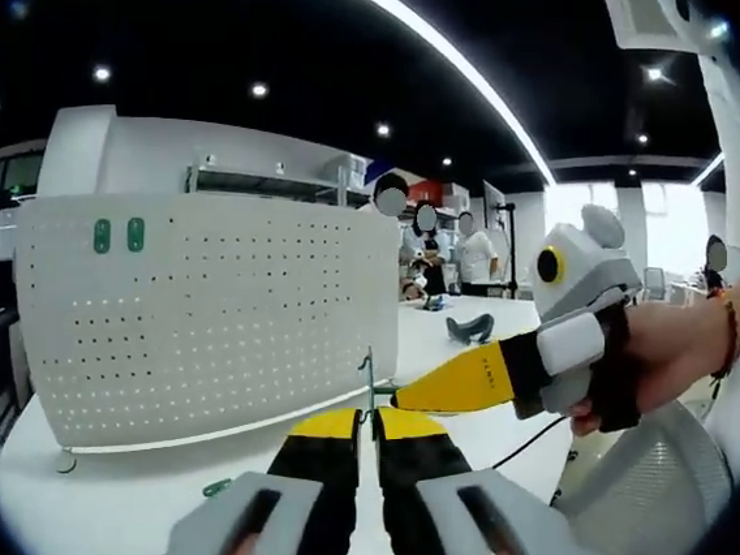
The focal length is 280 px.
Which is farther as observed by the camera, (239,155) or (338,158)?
(338,158)

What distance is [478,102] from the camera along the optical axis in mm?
2788

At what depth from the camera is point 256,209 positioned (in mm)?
380

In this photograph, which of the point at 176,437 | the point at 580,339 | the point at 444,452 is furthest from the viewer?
the point at 176,437

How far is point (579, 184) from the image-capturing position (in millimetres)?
4098

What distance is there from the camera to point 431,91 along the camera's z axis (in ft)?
8.760

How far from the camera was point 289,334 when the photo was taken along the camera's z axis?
0.431 m

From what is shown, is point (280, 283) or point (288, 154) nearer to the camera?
point (280, 283)

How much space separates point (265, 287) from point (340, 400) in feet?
0.893

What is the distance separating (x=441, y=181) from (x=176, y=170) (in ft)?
15.218

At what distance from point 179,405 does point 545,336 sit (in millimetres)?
438

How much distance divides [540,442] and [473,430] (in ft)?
0.386

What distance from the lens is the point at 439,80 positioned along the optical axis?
95.94 inches

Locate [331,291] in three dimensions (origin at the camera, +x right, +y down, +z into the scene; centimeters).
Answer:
(-6.8, 2.4, 48.5)

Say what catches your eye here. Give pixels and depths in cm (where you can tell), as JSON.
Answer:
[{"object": "white perforated pegboard", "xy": [213, 317], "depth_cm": 34.3}, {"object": "thin metal hook wire", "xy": [369, 381]}]

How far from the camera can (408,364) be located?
707 millimetres

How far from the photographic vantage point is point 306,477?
5.6 cm

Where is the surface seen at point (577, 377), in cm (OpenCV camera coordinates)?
(9.9, 4.7, 9.6)
